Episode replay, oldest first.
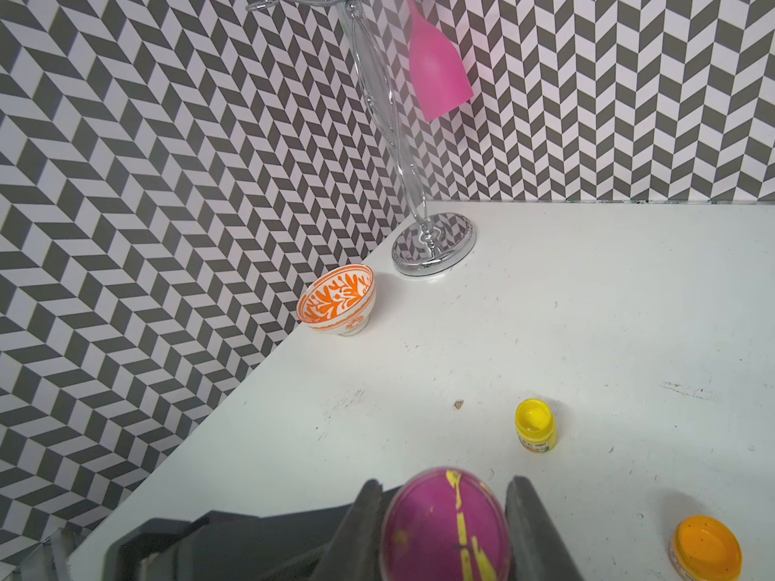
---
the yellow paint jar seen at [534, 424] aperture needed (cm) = 3.1
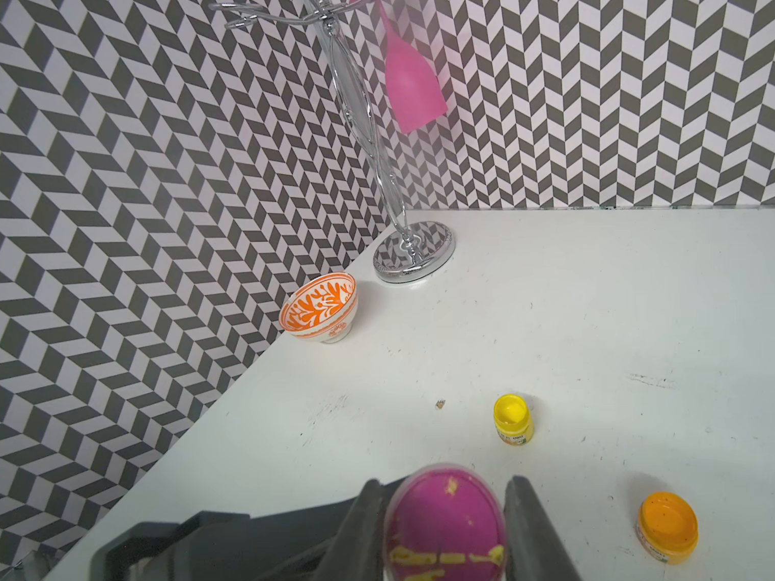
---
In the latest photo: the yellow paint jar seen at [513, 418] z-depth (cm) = 30.2
